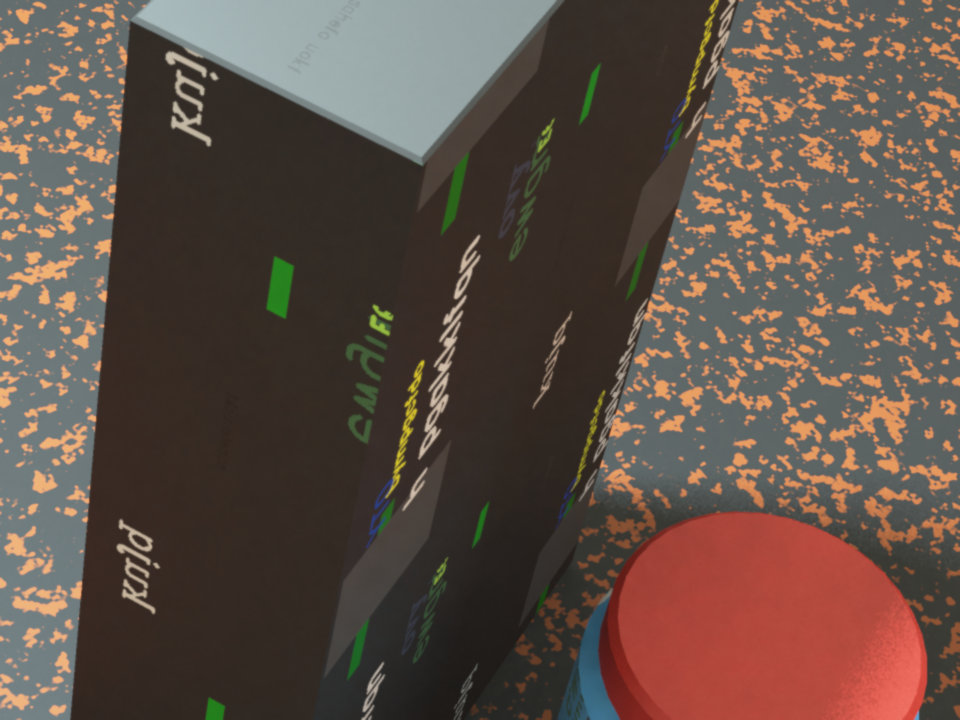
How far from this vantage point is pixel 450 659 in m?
0.68

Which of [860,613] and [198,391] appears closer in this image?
[198,391]

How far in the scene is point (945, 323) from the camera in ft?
2.86

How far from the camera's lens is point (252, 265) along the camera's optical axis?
1.619 ft

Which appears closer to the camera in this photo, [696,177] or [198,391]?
[198,391]

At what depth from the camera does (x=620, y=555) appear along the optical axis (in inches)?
31.05

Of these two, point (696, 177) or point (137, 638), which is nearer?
point (137, 638)

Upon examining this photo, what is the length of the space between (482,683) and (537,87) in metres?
0.28

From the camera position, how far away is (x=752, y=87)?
3.056ft

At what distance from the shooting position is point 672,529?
642 mm

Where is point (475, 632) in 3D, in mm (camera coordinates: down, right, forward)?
(68, -1, 698)

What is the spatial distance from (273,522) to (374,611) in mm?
50

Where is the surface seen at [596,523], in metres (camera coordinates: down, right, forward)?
(0.047, 0.033, 0.795)

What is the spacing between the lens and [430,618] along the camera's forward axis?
63.8cm

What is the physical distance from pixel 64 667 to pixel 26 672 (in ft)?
0.03

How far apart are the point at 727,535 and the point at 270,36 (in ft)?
0.71

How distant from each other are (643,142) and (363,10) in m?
0.14

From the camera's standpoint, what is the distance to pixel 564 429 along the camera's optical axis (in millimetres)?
680

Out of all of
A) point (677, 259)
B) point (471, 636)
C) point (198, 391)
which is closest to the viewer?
point (198, 391)

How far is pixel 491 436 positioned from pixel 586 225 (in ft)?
0.17

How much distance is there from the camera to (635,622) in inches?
24.48

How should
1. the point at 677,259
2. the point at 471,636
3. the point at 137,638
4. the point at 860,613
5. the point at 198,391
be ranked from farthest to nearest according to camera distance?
1. the point at 677,259
2. the point at 471,636
3. the point at 860,613
4. the point at 137,638
5. the point at 198,391

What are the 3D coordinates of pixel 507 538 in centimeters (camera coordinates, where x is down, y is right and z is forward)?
(4.3, 0.7, 67.8)
